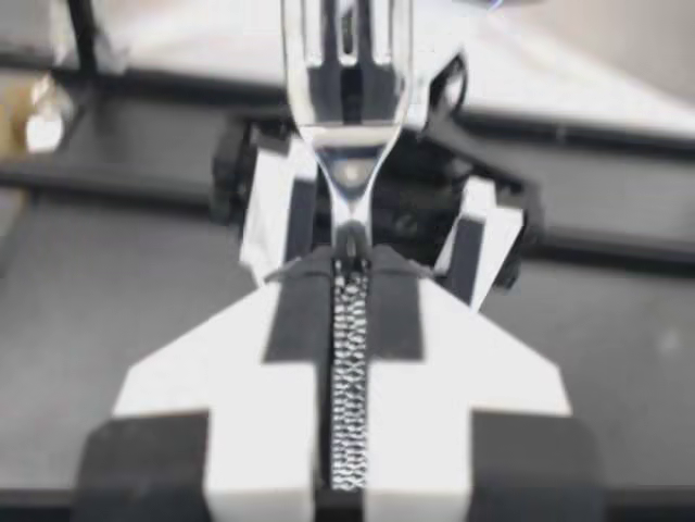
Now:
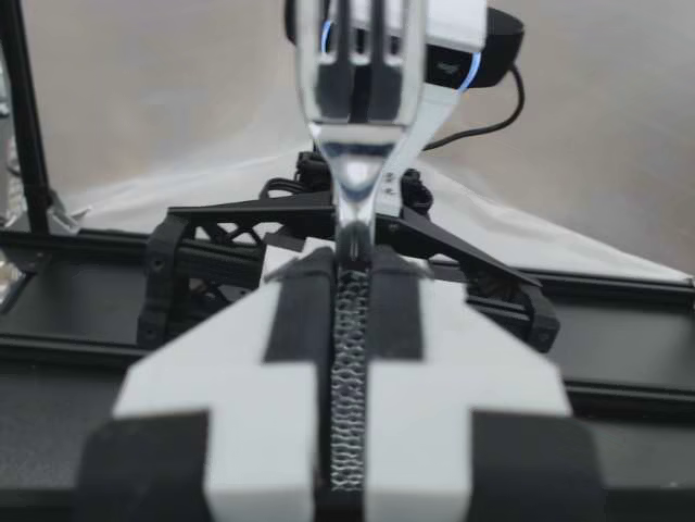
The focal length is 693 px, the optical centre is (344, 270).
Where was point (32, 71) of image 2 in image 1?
out of view
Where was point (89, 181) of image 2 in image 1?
[133, 16]
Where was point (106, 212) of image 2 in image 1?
[151, 48]
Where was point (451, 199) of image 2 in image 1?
[493, 39]
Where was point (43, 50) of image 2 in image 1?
out of view
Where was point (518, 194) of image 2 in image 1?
[563, 35]
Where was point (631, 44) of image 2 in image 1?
out of view
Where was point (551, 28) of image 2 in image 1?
out of view
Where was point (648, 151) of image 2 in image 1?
out of view
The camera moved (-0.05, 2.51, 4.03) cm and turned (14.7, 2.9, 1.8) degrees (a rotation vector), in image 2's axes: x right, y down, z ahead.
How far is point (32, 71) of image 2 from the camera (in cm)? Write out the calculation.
In image 1: out of view, so can't triangulate
Depth ≈ 65.5 cm
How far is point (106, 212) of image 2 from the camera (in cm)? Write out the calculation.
In image 1: (151, 48)
Lens distortion: small
Corrected for the turn = (151, 48) rotated by (-14.7, -2.9, -1.8) degrees = (118, 237)
Disparity in y = 237 - 212 = 25 px
Pixels from centre = 237 - 270 = -33 px
Depth = (focal length · move down - pixels from centre · move ahead) / disparity = (693 · 2.51 - (-33) · 4.03) / 25 = (1739.43 - (-132.99)) / 25 = 1872.42 / 25 = 74.9 cm
